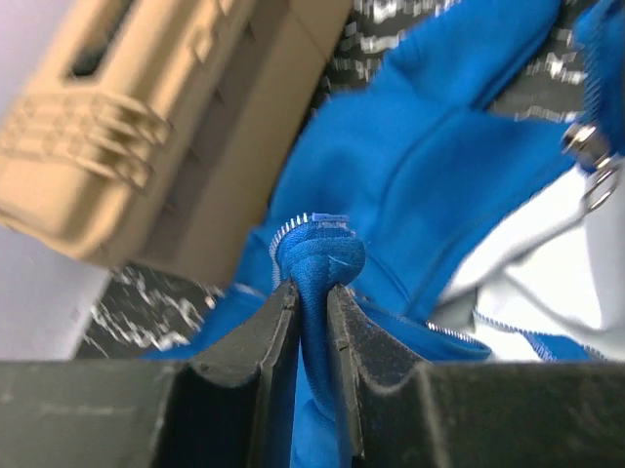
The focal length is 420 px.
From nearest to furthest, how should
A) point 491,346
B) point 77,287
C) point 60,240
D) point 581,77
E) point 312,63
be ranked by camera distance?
point 491,346 → point 60,240 → point 581,77 → point 312,63 → point 77,287

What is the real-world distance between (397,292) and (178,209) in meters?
0.206

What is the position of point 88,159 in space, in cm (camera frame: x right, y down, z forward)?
(-16.8, -5.6, 31.7)

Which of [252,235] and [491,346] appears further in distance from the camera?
[252,235]

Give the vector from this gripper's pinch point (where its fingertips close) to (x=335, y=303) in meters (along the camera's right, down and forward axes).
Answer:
(0.007, 0.000, -0.032)

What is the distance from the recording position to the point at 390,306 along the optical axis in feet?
1.057

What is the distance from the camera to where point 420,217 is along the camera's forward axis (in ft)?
1.120

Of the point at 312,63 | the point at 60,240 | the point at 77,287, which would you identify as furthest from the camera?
the point at 77,287

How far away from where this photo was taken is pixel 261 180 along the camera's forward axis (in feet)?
1.535

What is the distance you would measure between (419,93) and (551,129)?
117 mm

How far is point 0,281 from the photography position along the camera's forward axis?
536mm

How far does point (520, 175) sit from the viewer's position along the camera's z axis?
0.316m

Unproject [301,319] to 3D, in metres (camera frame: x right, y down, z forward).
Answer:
(-0.003, 0.027, 0.135)

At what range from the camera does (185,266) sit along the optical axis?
15.88 inches

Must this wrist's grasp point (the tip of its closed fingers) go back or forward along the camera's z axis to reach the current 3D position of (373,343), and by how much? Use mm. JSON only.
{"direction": "back", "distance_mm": 62}

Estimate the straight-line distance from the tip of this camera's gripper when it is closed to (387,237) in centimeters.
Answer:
21.2

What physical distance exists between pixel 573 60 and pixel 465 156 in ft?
0.469

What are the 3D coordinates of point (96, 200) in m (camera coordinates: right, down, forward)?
(-0.164, -0.026, 0.321)

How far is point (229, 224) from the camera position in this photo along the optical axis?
44.0 centimetres

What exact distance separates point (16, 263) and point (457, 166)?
55.0 cm

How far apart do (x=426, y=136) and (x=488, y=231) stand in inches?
3.86

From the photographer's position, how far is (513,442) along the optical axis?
0.029 metres

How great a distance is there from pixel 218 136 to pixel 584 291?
327mm

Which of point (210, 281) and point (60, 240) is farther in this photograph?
point (210, 281)

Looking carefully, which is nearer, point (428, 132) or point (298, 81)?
point (428, 132)

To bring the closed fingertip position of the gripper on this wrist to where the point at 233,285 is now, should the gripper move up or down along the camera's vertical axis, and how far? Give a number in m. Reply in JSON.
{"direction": "down", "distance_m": 0.034}

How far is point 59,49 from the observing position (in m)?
0.429
